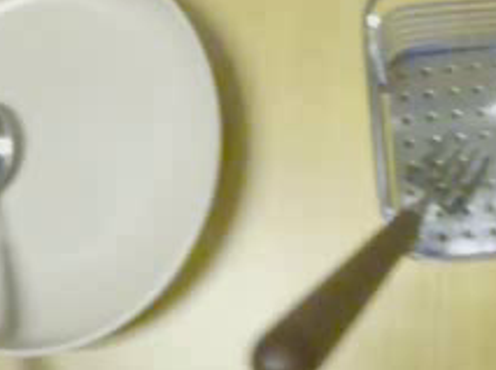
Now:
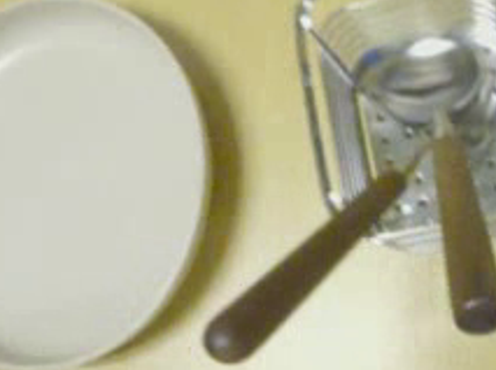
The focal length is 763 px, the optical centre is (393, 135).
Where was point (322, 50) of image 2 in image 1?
[378, 48]
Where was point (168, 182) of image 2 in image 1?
[173, 161]
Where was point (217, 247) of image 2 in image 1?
[217, 236]
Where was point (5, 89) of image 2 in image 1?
out of view
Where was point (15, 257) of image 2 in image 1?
out of view
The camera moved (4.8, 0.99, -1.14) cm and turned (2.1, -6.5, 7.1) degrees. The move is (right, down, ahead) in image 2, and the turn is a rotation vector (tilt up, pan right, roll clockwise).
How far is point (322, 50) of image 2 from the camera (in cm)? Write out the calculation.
In image 1: (378, 48)
Lens distortion: too large to triangulate
Depth ≈ 30.1 cm
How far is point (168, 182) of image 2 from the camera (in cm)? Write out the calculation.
In image 1: (173, 161)
Lens distortion: too large to triangulate
Depth ≈ 36.6 cm
